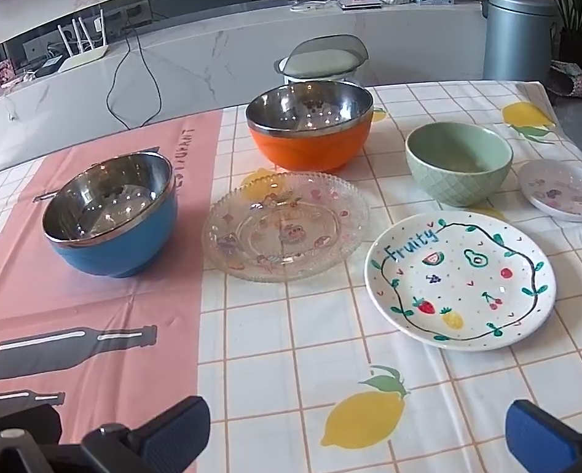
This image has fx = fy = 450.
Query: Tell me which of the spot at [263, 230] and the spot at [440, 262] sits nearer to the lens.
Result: spot at [440, 262]
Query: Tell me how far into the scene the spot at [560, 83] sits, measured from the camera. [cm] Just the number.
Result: 141.9
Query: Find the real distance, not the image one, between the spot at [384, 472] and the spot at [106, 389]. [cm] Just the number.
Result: 20.1
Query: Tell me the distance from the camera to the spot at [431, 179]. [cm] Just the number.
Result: 36.9
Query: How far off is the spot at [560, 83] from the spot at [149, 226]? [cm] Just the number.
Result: 161.6
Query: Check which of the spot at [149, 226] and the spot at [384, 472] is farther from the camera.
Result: spot at [149, 226]
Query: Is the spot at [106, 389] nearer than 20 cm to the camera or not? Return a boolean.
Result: false
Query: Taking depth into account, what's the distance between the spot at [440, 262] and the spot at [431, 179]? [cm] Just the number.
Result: 7.4
